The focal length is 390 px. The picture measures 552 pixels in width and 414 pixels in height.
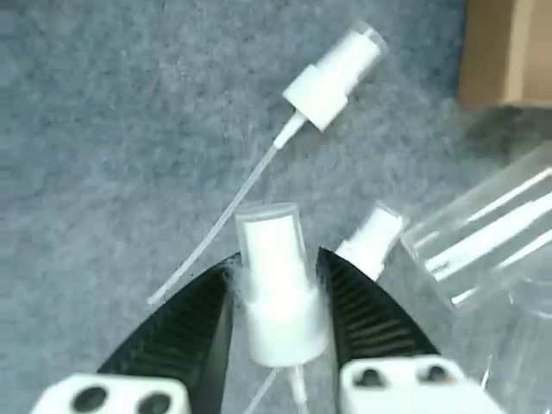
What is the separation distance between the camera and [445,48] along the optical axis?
0.162 metres

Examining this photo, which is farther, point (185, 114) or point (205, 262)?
point (205, 262)

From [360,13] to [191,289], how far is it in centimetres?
12.7

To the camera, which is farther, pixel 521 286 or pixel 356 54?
pixel 521 286

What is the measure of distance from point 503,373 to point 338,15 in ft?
0.646

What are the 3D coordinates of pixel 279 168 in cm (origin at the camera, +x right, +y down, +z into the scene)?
(0.2, -1.8, 18.1)

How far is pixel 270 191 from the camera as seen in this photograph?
7.26 inches

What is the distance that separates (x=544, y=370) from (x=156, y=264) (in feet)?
0.692

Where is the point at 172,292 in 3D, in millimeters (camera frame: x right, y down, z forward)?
(-54, 45, 205)

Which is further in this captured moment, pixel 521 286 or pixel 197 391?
pixel 521 286

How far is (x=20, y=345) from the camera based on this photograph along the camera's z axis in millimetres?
221

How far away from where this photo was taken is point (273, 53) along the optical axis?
0.166 m

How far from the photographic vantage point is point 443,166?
176mm

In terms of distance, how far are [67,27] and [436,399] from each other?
0.623 feet

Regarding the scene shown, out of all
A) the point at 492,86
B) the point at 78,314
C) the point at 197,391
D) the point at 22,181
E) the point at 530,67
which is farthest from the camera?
the point at 78,314

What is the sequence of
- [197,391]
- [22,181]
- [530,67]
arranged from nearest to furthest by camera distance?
[197,391]
[530,67]
[22,181]

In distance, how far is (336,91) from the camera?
15.3cm

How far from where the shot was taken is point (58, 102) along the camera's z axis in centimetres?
17.8

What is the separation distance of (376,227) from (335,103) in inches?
2.26

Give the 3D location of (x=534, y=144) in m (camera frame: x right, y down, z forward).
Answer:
(0.113, -0.027, 0.171)

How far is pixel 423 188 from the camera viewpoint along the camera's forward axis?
18.0cm

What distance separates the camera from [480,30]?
0.142 meters
